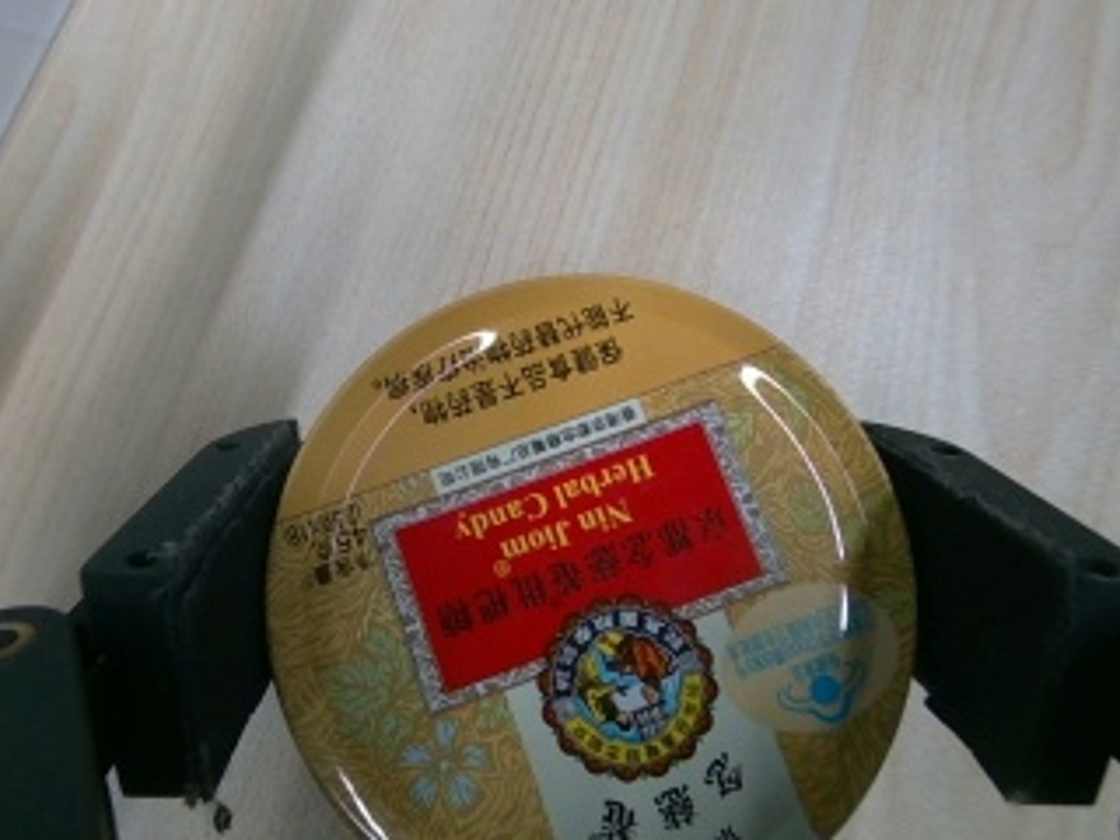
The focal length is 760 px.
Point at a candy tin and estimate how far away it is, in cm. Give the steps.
Location: (593, 586)
Opposite edges: (275, 554), (908, 560)
Span in pixels = sqrt((908 - 275)**2 + (560 - 554)**2) = 633 px
Real span ~ 6.5 cm
Depth = focal length * real span / span in pixels = 760 * 6.5 / 633 = 7.8 cm
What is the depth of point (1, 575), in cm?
11.1
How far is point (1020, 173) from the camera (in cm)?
12.6
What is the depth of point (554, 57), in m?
0.131
